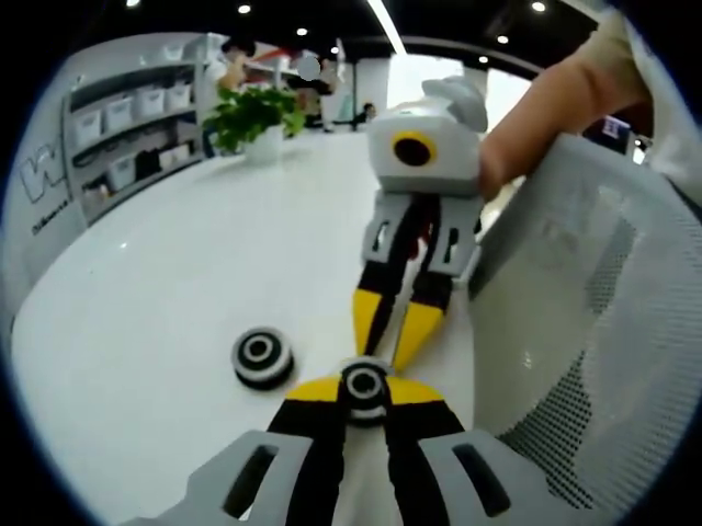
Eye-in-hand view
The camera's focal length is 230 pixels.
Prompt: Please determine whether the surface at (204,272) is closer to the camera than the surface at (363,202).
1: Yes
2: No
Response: 1

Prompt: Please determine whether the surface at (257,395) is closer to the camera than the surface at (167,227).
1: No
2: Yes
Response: 2

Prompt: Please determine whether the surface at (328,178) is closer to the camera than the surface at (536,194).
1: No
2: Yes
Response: 1

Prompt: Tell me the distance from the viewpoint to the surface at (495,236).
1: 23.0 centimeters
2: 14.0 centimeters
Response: 1

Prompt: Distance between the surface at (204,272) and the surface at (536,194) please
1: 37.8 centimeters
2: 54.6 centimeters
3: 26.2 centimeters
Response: 1

